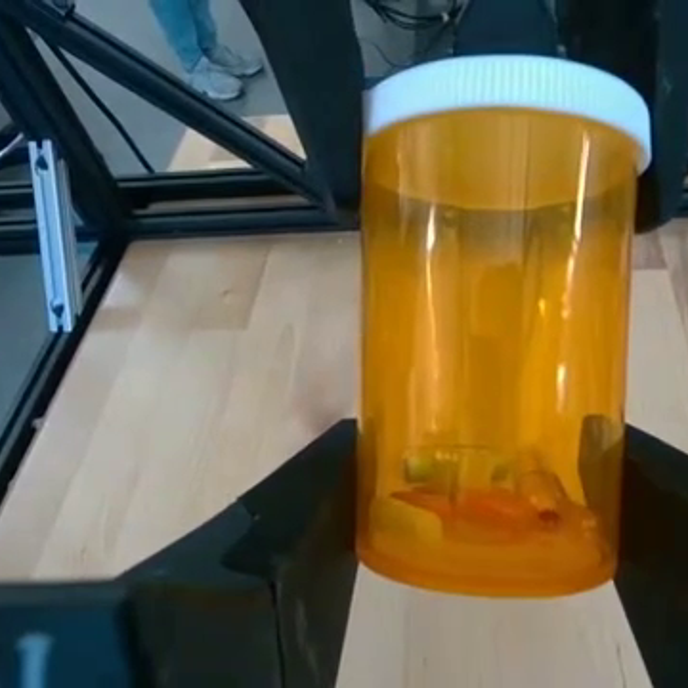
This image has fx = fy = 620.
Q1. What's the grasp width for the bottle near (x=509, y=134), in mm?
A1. about 37 millimetres

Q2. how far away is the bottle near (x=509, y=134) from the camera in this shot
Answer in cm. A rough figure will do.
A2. about 8 centimetres

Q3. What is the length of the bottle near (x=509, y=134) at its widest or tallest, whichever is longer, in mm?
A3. about 68 millimetres

